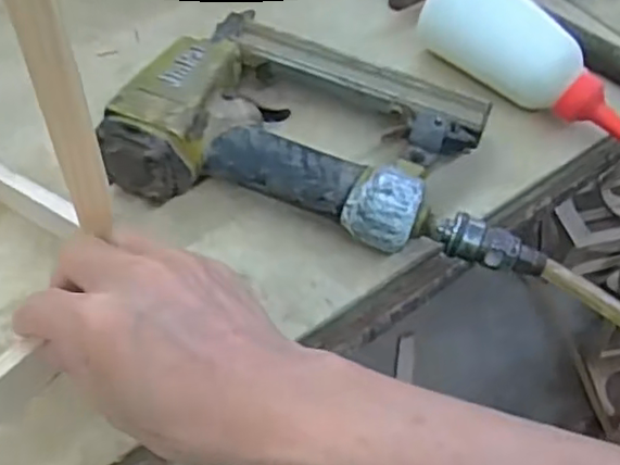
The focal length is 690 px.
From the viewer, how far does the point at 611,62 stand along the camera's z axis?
0.46 m

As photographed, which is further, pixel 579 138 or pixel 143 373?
pixel 579 138

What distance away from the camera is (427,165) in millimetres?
384

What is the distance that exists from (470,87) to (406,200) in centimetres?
15.0

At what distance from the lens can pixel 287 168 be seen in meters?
0.36

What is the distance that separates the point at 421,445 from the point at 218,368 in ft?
0.24

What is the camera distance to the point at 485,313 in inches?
41.05

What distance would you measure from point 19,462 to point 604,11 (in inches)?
19.46

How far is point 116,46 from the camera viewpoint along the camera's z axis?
46.4cm

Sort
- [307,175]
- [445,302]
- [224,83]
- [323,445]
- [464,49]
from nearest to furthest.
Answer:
[323,445] < [307,175] < [224,83] < [464,49] < [445,302]

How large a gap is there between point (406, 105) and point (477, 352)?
2.388 feet

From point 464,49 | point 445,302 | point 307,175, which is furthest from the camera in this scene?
point 445,302

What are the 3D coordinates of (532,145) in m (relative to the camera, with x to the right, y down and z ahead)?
(0.141, -0.055, 0.441)

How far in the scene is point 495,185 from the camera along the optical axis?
1.352 ft

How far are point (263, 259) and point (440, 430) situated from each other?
0.525 ft

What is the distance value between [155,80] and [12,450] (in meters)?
0.20

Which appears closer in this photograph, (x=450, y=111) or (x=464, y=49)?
(x=450, y=111)

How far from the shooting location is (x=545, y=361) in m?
1.09

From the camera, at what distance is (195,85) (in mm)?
377

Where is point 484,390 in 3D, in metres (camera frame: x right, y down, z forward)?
(0.268, 0.242, 1.065)

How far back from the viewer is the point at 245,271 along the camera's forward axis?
365 mm

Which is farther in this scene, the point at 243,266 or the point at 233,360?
the point at 243,266

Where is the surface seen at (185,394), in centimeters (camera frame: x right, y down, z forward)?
(-4.3, 5.6, 24.0)
